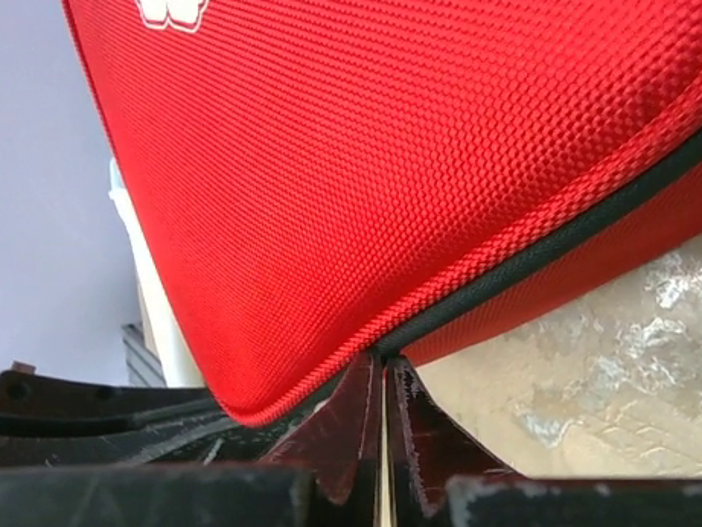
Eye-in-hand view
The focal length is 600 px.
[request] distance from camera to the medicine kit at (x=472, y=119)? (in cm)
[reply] It's roughly 10.7 cm from the lens.
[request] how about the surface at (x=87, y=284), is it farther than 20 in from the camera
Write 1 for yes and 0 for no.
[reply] 1
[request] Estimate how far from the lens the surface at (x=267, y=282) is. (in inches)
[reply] 6.6 in from the camera.
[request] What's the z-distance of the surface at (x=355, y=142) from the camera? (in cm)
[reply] The surface at (x=355, y=142) sits about 13.0 cm away.
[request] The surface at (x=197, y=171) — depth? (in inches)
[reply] Approximately 7.4 in.
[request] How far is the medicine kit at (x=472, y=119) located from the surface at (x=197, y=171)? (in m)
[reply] Close to 0.106 m.
